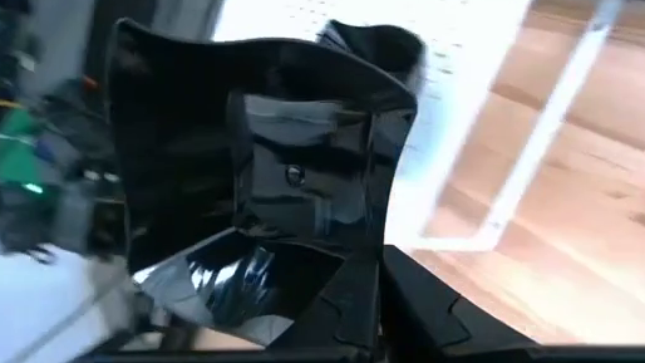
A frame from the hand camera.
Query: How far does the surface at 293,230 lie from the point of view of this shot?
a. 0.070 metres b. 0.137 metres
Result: b
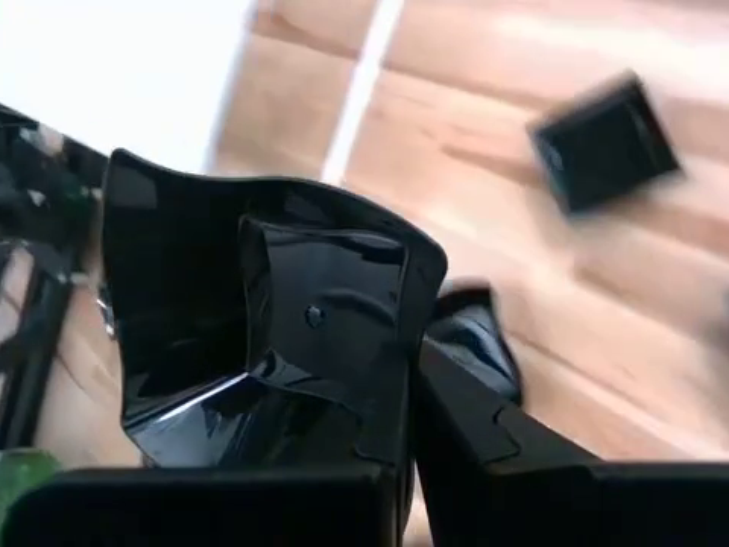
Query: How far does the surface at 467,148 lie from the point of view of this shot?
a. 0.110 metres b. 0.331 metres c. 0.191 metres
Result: b
